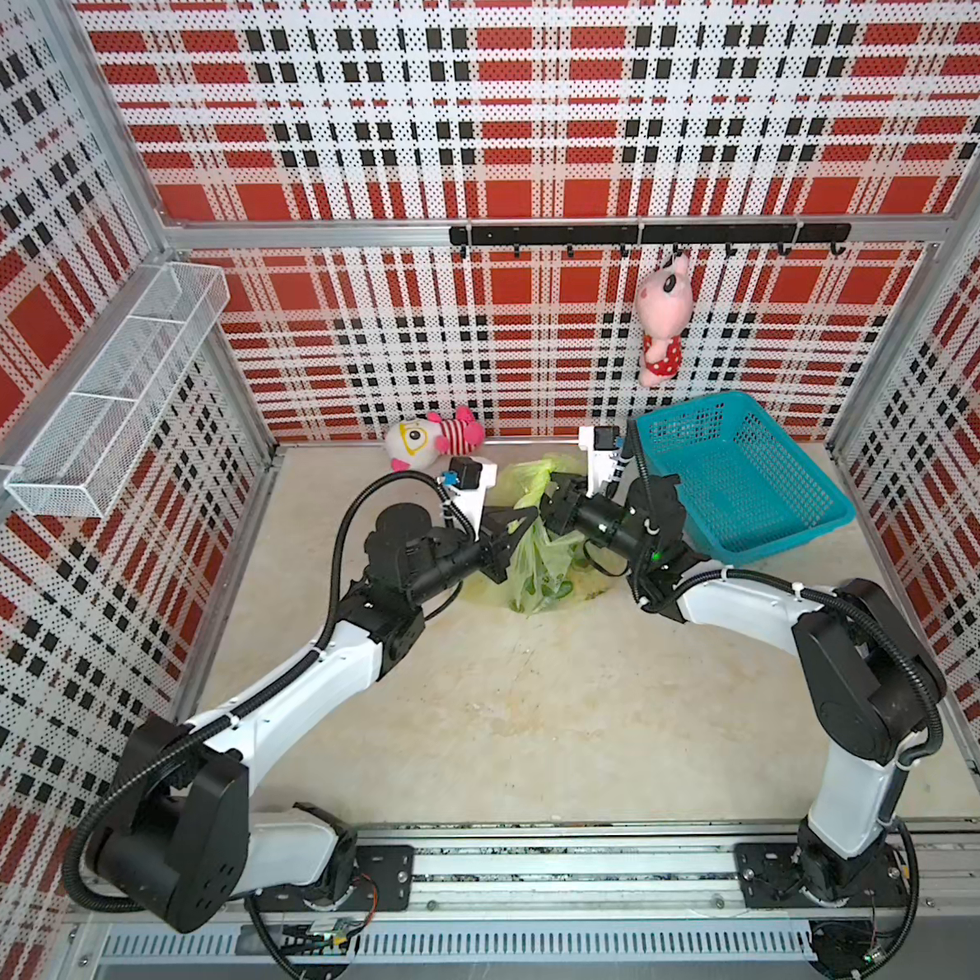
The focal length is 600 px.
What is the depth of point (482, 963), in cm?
69.6
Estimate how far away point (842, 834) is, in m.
0.62
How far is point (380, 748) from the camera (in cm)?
86.2
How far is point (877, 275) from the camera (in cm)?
98.7
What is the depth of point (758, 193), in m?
0.89
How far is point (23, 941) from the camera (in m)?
0.67
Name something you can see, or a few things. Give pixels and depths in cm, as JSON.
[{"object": "black hook rail", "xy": [781, 235], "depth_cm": 89.4}, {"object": "pink hanging plush toy", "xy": [662, 299], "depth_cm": 92.1}, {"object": "white wire mesh shelf", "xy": [77, 467], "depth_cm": 69.5}, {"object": "pink striped plush toy", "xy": [458, 437], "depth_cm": 116.6}]
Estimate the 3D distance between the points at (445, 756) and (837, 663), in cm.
55.8
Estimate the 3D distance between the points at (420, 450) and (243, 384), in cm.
35.9
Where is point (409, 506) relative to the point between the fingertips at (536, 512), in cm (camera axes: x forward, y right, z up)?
-13.3, -13.5, 0.9
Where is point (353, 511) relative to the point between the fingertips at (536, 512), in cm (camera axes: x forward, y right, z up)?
-7.0, -21.2, 0.3
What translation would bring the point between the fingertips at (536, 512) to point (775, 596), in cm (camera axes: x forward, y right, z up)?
-19.0, 22.5, -7.7
